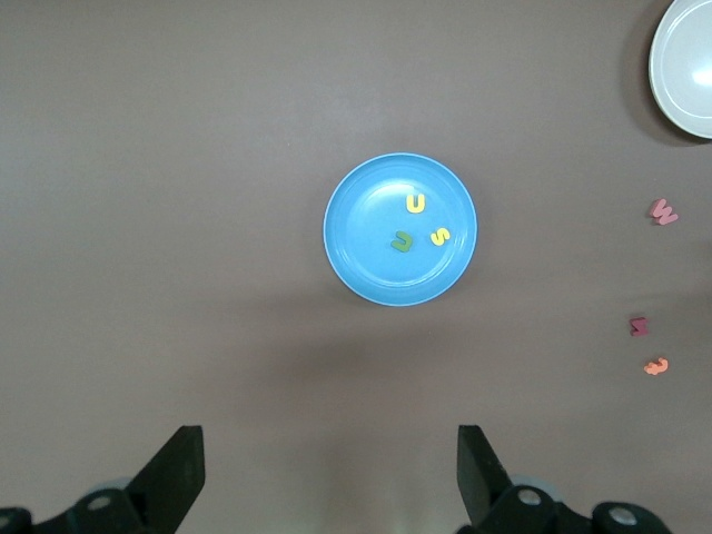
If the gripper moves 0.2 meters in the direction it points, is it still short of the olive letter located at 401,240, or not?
yes
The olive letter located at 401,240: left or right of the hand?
right
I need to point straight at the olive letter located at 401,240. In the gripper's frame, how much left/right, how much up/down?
right by 0.065 meters; up by 0.067 meters
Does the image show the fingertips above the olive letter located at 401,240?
no
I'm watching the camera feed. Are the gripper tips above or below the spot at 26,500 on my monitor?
above
